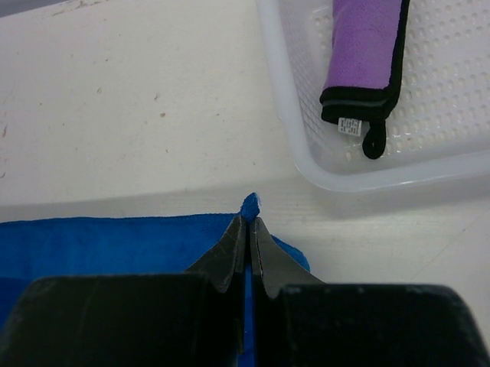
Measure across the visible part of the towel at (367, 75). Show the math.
Physical size ≈ 6.2 cm
Edge pixels: (328, 71), (400, 80)
Size in the image = √((400 − 328)² + (80 − 71)²) = 73 px
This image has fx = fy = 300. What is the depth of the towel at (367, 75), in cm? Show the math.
Depth = focal length × physical size / size in the image = 300 × 6.2 / 73 = 25.5 cm
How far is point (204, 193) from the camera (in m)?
0.331
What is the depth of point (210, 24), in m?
0.371
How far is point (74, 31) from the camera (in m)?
0.429
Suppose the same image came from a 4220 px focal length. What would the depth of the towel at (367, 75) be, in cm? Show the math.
Depth = focal length × physical size / size in the image = 4220 × 6.2 / 73 = 358.4 cm
